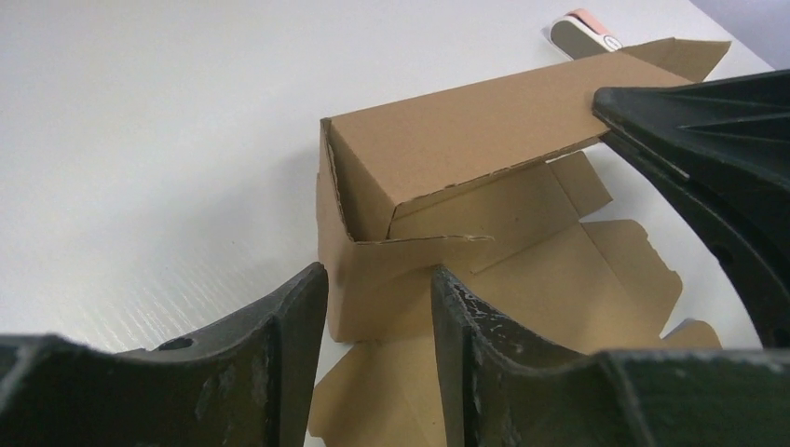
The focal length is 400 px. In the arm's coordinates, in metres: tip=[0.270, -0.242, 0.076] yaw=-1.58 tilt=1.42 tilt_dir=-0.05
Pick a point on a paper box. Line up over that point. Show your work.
Paper box: pixel (447, 148)
Where the gripper would land: (377, 273)
Gap right in the image ≈ 0.019 m
Gap up in the image ≈ 0.041 m
Image right, in the arm's axes = (cos(yaw), sin(yaw)) = (cos(-1.58), sin(-1.58)) = (-0.009, -1.000)
Image up, in the arm's axes = (-sin(yaw), cos(yaw)) = (1.000, -0.009)
Move = gap right × image right + gap up × image up = 0.019 × (-0.009, -1.000) + 0.041 × (1.000, -0.009) = (0.041, -0.019) m
Goal = tip + move = (0.270, -0.242) + (0.041, -0.019) = (0.311, -0.261) m
Distance to move = √(0.041² + (-0.019)²) = 0.045 m
Lined up before moving (within 0.02 m)? 0.045 ≥ 0.02, so no
